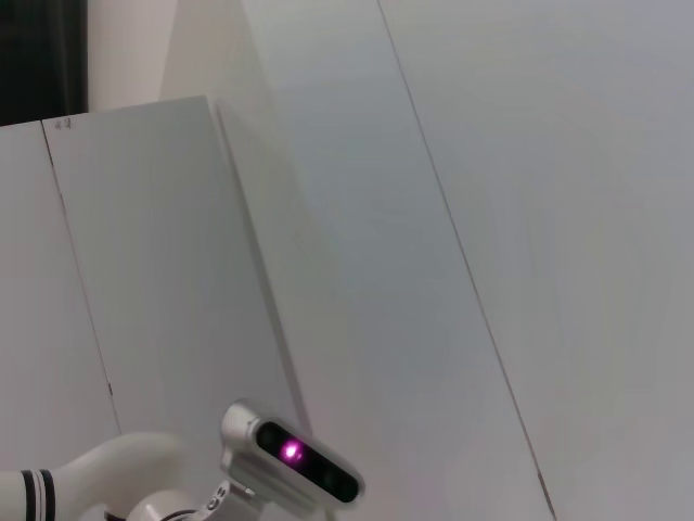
- point (183, 292) vs point (550, 331) nearer: point (550, 331)
- depth to point (84, 365) (inches): 54.8
- more remote of point (562, 58) and point (194, 228): point (194, 228)
- farther of point (638, 306) and point (518, 270): point (518, 270)
- Euclidean point (562, 58)–point (183, 292) (inches): 42.7
